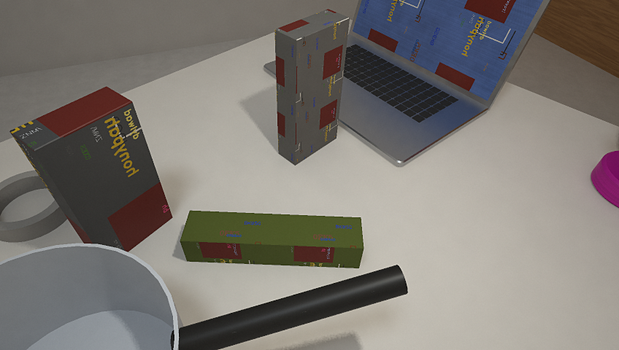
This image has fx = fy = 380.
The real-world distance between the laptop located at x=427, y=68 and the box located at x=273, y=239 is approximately 19.7 inches.
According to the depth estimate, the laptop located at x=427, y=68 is 29.0 inches from the camera.
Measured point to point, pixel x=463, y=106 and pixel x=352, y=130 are 8.5 inches apart.
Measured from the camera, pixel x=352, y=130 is 24.1 inches away.
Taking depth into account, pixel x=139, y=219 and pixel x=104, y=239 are 1.7 inches apart.
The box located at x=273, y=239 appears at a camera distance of 16.4 inches.
